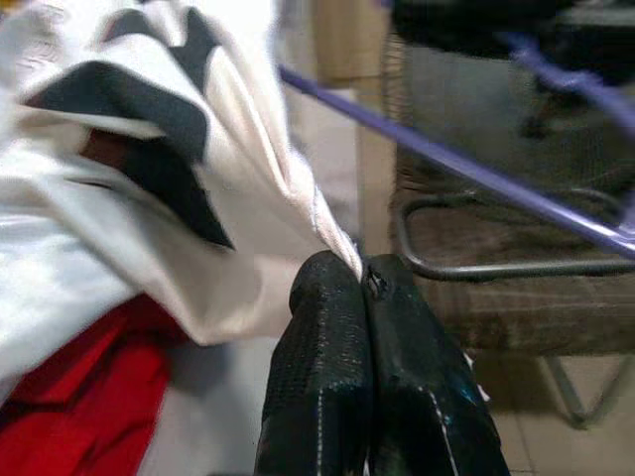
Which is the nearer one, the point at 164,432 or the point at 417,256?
the point at 164,432

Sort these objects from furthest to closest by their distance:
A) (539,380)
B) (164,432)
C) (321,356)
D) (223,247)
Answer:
(539,380)
(164,432)
(223,247)
(321,356)

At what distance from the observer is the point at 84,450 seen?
175 mm

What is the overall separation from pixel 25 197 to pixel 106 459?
123mm

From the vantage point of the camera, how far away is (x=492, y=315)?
2.063ft

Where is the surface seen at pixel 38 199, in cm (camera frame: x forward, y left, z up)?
(16.6, 11.7, 1.6)

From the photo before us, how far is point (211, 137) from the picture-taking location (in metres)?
0.117

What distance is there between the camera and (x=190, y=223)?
0.538ft

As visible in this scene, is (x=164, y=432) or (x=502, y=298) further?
(x=502, y=298)

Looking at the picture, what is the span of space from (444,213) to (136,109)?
2.346 ft

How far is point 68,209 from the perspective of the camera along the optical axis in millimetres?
168

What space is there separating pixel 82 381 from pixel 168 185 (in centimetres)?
10.5

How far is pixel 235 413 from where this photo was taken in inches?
8.69

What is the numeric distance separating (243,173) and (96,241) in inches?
3.93

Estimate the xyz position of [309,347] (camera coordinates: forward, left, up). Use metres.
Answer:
(0.063, 0.002, -0.017)

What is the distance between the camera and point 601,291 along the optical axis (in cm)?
59.4

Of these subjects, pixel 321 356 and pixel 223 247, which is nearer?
pixel 321 356

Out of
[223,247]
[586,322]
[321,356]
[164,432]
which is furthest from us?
[586,322]

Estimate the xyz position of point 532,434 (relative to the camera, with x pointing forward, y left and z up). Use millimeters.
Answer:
(824, -436, -403)

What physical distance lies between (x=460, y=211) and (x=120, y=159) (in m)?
0.708

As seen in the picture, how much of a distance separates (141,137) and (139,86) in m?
0.021

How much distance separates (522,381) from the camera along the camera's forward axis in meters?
0.895

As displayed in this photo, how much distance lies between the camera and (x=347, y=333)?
6.5 cm
